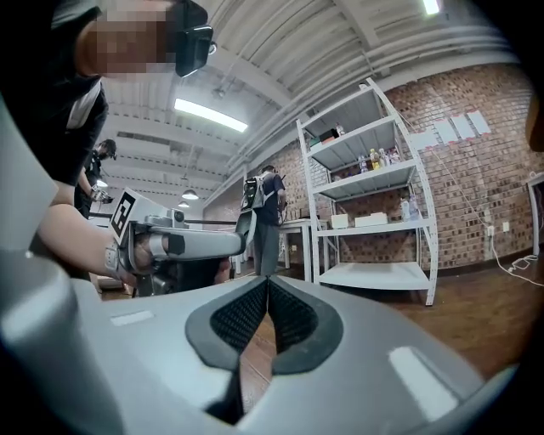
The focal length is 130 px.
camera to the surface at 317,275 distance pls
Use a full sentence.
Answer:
Relative to the camera, the surface at 317,275 sits at a depth of 3.3 ft.
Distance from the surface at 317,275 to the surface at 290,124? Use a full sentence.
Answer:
A string stretched from the surface at 290,124 to the surface at 317,275 would measure 7.5 ft.
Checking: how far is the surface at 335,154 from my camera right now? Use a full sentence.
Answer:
The surface at 335,154 appears at a camera distance of 3.8 ft.
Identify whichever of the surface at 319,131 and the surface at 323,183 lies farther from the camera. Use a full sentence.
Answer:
Of the surface at 319,131 and the surface at 323,183, the one farther from the camera is the surface at 323,183.
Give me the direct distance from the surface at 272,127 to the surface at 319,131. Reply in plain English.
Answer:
Straight-line distance, the surface at 272,127 to the surface at 319,131: 3.2 ft.
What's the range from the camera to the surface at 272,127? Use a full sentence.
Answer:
The range from the camera to the surface at 272,127 is 6.3 ft.
